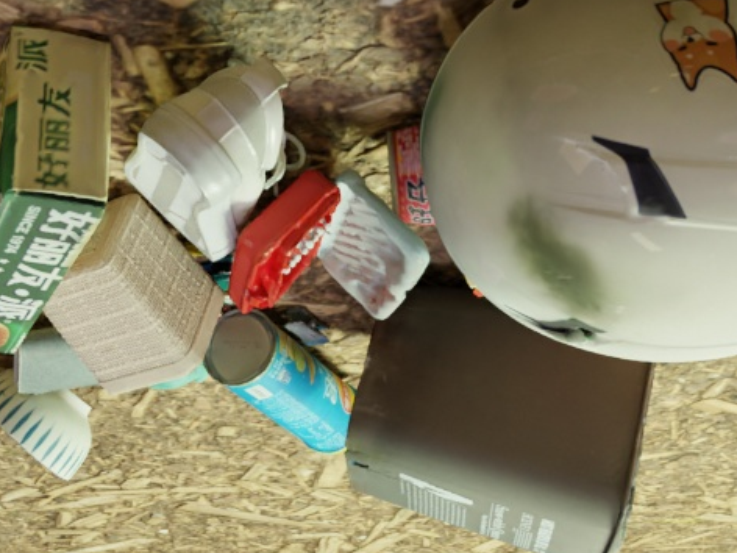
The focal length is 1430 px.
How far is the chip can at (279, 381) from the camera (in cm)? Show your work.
Edges: (214, 328), (348, 425)
True size across the view ≈ 14.6 cm
Apparent size = sqrt((348 - 214)^2 + (425 - 328)^2) = 165 px
Depth = focal length * true size / apparent size = 1430 * 14.6 / 165 = 126.5 cm
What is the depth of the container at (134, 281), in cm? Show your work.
Edges: (88, 239), (193, 368)
True size across the view ≈ 11.9 cm
Apparent size = sqrt((193 - 88)^2 + (368 - 239)^2) = 166 px
Depth = focal length * true size / apparent size = 1430 * 11.9 / 166 = 102.5 cm
